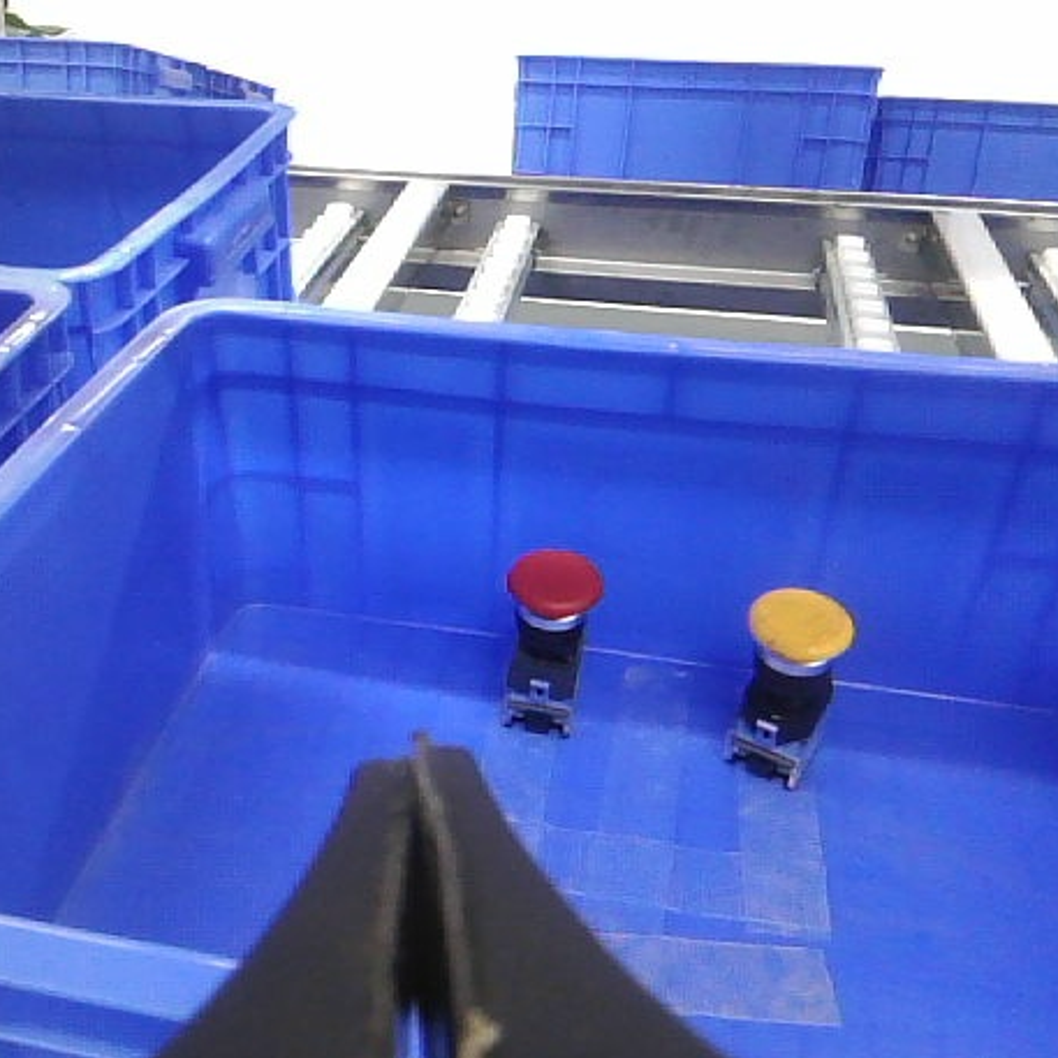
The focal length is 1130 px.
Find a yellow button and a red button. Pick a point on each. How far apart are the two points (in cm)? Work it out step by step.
Yellow button: at (804, 626), depth ~ 42.2 cm
Red button: at (556, 584), depth ~ 44.6 cm
Gap across the image ~ 9.0 cm
Depth gap = 44.6 - 42.2 = 2.4 cm
Distance = sqrt(gap across the image**2 + depth gap**2) = sqrt(9.0**2 + 2.4**2) = 9.3 cm
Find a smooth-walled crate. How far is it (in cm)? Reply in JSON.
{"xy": [42, 788], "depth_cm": 38.7}
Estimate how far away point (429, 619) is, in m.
0.53
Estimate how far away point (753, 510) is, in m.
0.46
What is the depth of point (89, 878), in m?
0.42
